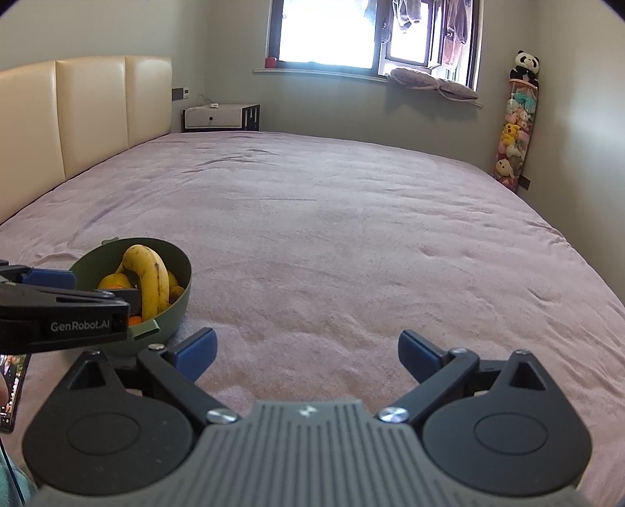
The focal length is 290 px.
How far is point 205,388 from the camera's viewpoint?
0.964 feet

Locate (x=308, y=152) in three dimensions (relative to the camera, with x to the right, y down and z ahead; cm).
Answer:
(-0.2, -47.1, 119.1)

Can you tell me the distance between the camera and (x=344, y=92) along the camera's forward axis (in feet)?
6.530

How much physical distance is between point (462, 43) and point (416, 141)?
4.799 ft

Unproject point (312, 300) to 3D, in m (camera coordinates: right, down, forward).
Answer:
(0.005, 0.055, 0.432)

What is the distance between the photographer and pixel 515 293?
47.0cm

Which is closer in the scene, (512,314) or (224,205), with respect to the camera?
(512,314)

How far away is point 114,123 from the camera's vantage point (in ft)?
3.481

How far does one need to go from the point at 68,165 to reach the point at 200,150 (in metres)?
0.611

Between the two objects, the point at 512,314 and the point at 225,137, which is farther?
the point at 225,137

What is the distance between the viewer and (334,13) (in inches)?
70.77

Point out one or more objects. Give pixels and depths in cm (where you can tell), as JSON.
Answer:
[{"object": "bowl", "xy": [176, 308], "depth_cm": 31.6}, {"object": "banana", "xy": [150, 281], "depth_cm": 32.0}, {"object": "phone", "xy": [12, 390]}]

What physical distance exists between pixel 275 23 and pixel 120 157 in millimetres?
1744

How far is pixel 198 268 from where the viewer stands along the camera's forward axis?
47.7cm

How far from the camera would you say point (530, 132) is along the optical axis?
1693mm

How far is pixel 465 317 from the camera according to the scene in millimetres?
410

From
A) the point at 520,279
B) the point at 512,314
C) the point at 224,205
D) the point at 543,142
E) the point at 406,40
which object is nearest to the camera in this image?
the point at 512,314
